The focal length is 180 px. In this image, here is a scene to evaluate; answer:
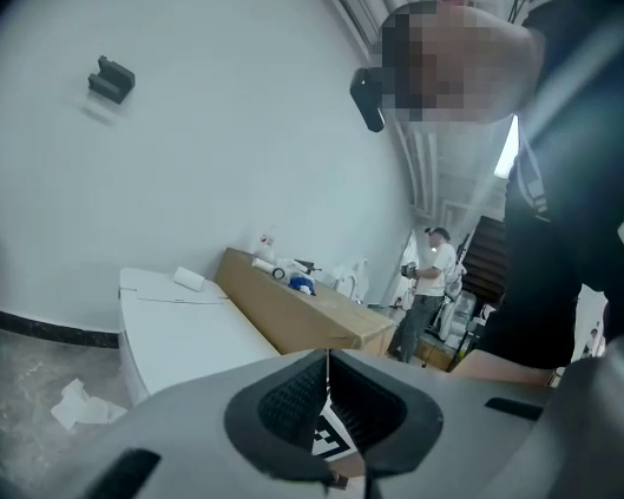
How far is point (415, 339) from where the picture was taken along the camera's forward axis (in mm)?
1637

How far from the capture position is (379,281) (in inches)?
118.92

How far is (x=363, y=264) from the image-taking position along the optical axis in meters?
2.03

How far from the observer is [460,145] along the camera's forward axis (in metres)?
1.65

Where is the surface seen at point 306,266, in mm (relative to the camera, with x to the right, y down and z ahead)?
(-40, 109, 1169)

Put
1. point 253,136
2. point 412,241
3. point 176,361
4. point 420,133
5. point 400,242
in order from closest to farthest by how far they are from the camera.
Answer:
point 176,361 → point 253,136 → point 420,133 → point 400,242 → point 412,241

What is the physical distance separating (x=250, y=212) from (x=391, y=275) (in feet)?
10.90

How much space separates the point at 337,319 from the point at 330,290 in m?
0.53

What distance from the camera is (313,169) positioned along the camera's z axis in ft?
3.85

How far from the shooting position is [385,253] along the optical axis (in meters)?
2.75

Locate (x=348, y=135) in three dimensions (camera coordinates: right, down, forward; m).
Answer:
(0.280, -0.931, 1.304)

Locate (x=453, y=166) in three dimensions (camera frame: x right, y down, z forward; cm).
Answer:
(199.7, -123.7, 202.1)

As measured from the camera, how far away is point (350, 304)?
84.5cm

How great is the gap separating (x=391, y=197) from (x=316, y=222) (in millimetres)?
1465

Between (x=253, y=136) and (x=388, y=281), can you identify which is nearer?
(x=253, y=136)

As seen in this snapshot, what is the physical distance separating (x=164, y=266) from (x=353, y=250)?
5.525ft

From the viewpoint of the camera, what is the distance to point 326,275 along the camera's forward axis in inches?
50.91

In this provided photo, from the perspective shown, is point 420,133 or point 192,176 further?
point 420,133

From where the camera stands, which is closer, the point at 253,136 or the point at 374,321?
the point at 374,321

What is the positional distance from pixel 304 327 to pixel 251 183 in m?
0.77

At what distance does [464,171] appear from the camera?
195.0 cm

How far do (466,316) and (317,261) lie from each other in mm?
3072

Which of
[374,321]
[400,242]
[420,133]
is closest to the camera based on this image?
[374,321]
